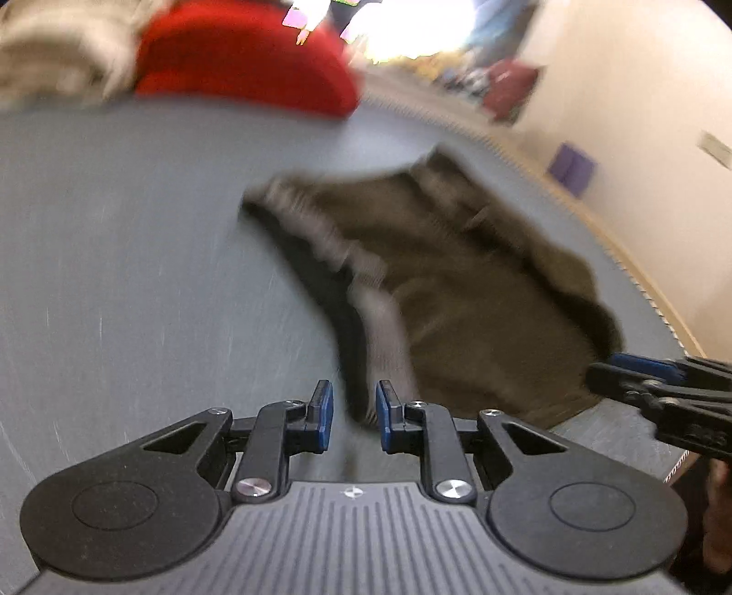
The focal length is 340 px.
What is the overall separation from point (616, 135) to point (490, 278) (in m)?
1.461

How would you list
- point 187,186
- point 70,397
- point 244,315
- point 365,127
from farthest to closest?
point 365,127 → point 187,186 → point 244,315 → point 70,397

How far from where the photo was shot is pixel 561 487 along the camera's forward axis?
53 millimetres

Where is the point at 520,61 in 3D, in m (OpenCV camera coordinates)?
(0.849, -1.258, 1.259)

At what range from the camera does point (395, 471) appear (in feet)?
0.723

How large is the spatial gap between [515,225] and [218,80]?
74.9 centimetres

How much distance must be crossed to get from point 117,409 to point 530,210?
38.57 inches

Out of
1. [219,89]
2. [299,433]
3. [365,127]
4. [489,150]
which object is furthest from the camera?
[489,150]

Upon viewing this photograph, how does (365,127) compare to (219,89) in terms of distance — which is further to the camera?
(365,127)

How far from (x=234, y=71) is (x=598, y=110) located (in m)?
1.626

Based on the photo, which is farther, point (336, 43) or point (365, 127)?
point (365, 127)

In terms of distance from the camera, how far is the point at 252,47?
603 mm

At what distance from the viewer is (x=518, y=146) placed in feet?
5.008

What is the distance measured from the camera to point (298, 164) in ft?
1.751

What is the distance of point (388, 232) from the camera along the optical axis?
39.6cm

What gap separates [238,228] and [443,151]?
18.76 inches

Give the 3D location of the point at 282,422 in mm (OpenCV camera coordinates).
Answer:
(-21, 33, 90)

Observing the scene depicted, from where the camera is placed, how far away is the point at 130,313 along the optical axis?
0.770 ft

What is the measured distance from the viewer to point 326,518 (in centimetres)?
5.2

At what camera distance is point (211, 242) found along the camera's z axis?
0.328 m

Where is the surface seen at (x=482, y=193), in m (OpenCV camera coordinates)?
(0.221, -0.196, 0.543)

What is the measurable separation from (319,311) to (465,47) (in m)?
1.939
